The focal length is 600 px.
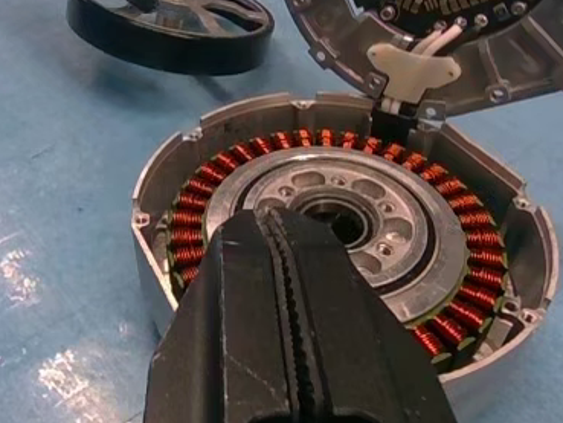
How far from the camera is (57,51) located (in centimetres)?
26.5

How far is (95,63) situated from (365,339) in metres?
0.225

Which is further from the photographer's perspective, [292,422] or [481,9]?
[481,9]

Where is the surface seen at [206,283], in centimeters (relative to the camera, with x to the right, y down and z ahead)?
(-1.0, 0.9, 7.8)

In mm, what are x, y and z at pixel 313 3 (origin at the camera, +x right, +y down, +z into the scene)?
(9, -59, 172)

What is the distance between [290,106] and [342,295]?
0.109 metres

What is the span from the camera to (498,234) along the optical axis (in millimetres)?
158

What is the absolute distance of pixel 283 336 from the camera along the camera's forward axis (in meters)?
0.069

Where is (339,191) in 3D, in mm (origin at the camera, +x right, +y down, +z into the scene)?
(14, -5, 159)

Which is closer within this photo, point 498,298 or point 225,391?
point 225,391

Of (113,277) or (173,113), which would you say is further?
(173,113)

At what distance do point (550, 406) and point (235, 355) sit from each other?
0.395 feet

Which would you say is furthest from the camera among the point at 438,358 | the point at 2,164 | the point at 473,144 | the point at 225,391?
the point at 2,164

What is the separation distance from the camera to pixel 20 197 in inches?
7.61

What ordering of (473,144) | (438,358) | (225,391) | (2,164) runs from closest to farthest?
(225,391) < (438,358) < (473,144) < (2,164)

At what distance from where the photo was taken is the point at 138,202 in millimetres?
144

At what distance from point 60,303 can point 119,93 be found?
4.27 inches

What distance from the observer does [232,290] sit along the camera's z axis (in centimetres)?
7.3

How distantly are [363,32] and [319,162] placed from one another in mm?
40

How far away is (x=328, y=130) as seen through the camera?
0.586 feet

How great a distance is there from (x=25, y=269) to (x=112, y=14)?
0.327ft

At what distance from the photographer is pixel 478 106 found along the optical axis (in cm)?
16.8

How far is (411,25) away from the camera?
169 mm
